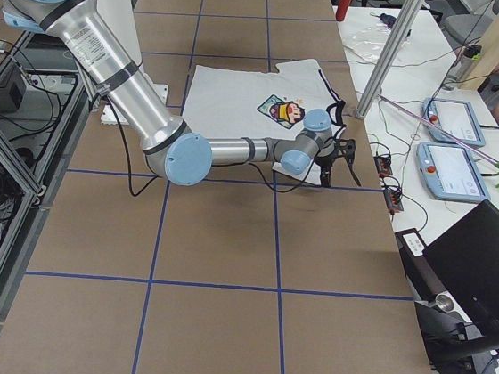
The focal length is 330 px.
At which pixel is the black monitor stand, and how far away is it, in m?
(458, 349), 0.887 m
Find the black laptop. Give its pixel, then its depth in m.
(463, 260), 0.878 m
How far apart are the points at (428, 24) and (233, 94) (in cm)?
152.7
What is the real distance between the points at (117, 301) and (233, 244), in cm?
40.2
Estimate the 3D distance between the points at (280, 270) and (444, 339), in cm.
52.1
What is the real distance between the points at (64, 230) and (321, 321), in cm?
87.0
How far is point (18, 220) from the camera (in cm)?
197.4
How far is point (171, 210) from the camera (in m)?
1.17
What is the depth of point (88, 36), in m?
0.59
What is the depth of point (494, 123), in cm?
158.5
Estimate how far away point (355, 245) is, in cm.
109.0
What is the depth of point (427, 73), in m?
1.79
